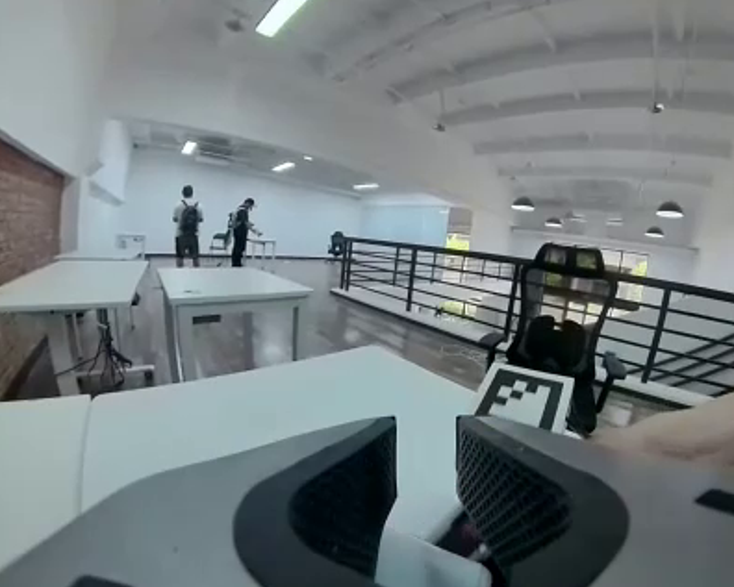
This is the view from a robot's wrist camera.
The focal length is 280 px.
When the surface at column 249, row 382 and the surface at column 253, row 189 are compared by distance to the camera, the closer is the surface at column 249, row 382.
When the surface at column 288, row 74 and the surface at column 440, row 45 are compared by distance to the camera, the closer is the surface at column 440, row 45.
When the surface at column 597, row 265 and the surface at column 282, row 380 are compared by distance to the camera, the closer is the surface at column 282, row 380.
In camera coordinates, the surface at column 464, row 373 has a depth of 7.3 ft.
